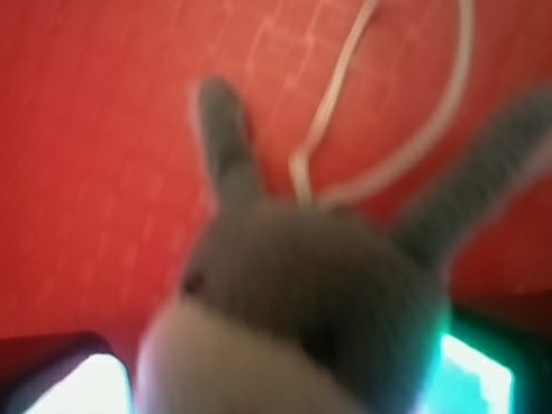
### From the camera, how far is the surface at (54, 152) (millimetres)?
84 millimeters

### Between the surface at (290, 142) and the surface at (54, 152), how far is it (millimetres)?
55 millimeters

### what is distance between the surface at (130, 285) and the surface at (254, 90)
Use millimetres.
53 millimeters

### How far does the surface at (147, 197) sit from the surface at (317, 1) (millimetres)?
55 millimeters

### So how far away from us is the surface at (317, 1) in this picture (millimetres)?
77 millimeters

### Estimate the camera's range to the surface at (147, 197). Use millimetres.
83 millimeters

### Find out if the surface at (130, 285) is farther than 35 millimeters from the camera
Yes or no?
Yes

